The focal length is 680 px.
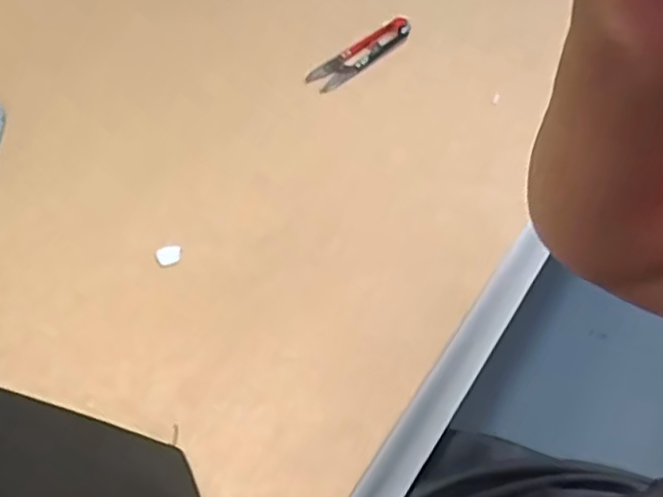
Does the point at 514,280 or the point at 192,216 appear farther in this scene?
the point at 192,216

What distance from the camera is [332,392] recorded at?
0.40m

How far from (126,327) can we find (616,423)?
461mm

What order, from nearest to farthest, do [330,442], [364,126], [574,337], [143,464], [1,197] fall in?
[143,464], [330,442], [1,197], [364,126], [574,337]

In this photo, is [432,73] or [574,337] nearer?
[432,73]

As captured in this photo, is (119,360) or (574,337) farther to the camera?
(574,337)

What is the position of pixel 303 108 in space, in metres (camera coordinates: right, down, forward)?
(-0.021, -0.105, 0.509)

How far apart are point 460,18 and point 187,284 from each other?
1.051 feet

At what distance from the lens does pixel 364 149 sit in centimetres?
49.2

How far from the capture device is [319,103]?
0.51m

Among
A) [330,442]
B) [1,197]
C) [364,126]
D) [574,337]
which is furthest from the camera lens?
[574,337]

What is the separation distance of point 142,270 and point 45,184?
96 millimetres

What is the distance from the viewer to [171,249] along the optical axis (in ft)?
1.44

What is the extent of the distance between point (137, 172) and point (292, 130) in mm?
114

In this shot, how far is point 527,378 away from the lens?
0.64 metres

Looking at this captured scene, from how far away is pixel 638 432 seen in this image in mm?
628

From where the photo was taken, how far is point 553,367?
0.63m

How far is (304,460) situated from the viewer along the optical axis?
1.234 ft

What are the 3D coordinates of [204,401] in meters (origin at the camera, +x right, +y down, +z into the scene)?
(-0.074, 0.089, 0.391)

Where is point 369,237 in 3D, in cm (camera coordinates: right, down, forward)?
(2.6, -0.7, 45.9)

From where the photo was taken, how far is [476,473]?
18.41 inches

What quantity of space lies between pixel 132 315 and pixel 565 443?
43.8 cm

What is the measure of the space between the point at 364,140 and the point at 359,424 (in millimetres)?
210
